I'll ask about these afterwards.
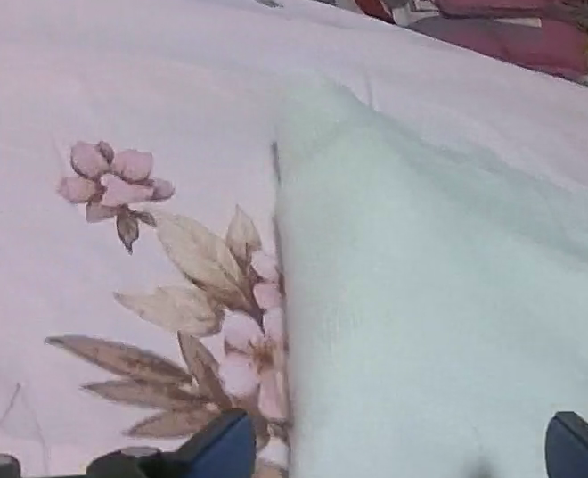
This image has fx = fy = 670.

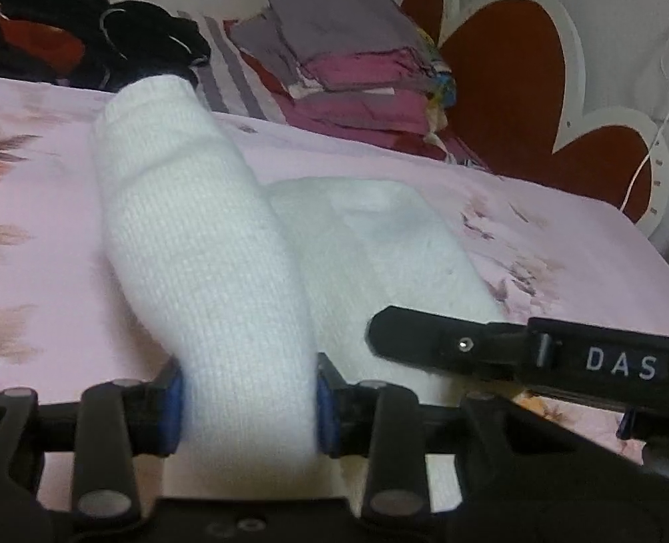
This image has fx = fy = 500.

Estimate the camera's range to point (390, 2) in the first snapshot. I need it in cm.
132.9 cm

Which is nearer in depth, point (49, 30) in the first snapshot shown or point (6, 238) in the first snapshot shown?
Point (6, 238) in the first snapshot shown

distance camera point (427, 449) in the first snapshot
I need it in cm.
20.2 cm

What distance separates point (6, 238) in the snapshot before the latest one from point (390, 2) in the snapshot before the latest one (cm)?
124.1 cm

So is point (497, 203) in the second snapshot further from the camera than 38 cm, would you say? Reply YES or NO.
YES

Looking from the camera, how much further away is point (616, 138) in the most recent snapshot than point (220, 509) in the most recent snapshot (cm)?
107.4 cm

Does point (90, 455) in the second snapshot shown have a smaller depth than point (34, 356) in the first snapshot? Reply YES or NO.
YES

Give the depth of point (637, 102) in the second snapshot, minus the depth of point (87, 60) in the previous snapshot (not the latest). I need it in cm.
79.4 cm

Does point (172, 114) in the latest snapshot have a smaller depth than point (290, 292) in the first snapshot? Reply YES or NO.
YES

